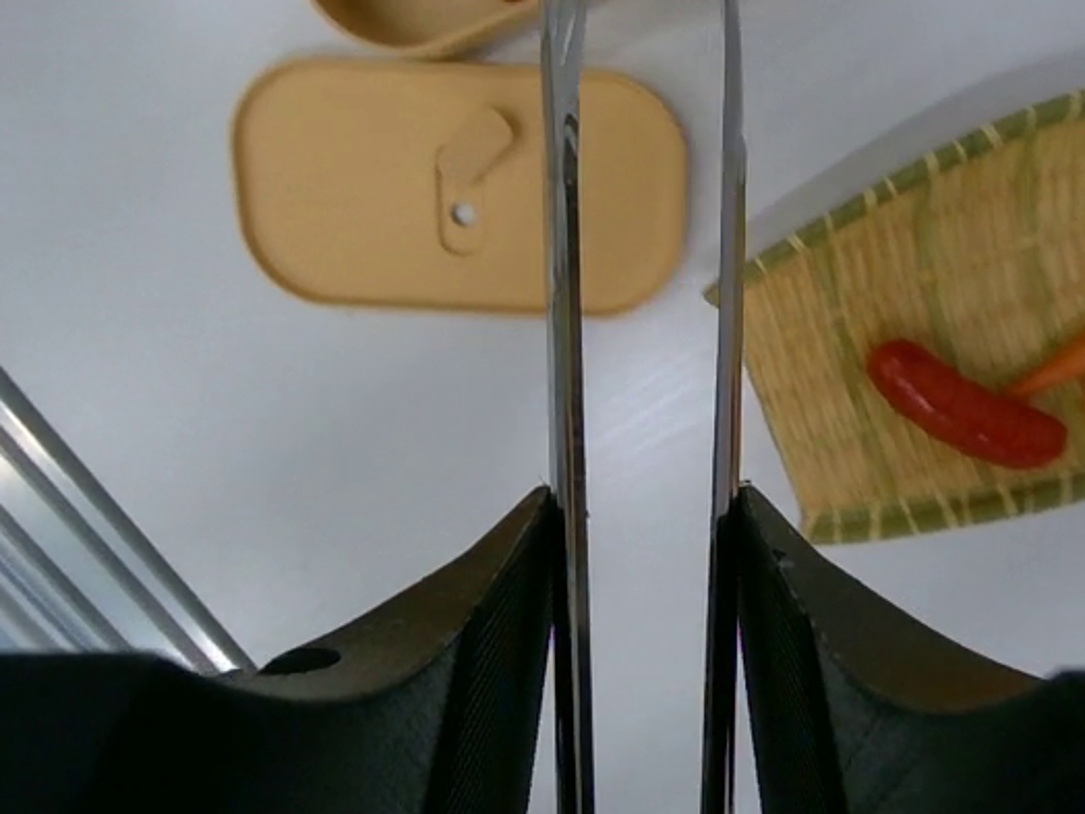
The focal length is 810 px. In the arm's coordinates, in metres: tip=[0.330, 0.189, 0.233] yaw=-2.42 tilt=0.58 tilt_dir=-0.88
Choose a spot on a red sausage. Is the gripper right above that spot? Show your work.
Red sausage: pixel (982, 423)
Spot straight below the gripper: (639, 295)
Gap right in the picture ≈ 0.144 m
Gap up in the picture ≈ -0.047 m
Picture right, in the arm's axes = (cos(yaw), sin(yaw)) = (cos(-2.42), sin(-2.42)) = (-0.751, -0.661)
Picture up, in the arm's axes = (-sin(yaw), cos(yaw)) = (0.661, -0.751)
Move = gap right × picture right + gap up × picture up = 0.144 × (-0.751, -0.661) + (-0.047) × (0.661, -0.751) = (-0.139, -0.060) m
Target = tip + move = (0.330, 0.189) + (-0.139, -0.060) = (0.191, 0.129) m
Length of the move = √((-0.139)² + (-0.060)²) = 0.151 m
Lined up (within 0.02 m)? 0.151 ≥ 0.02, so no
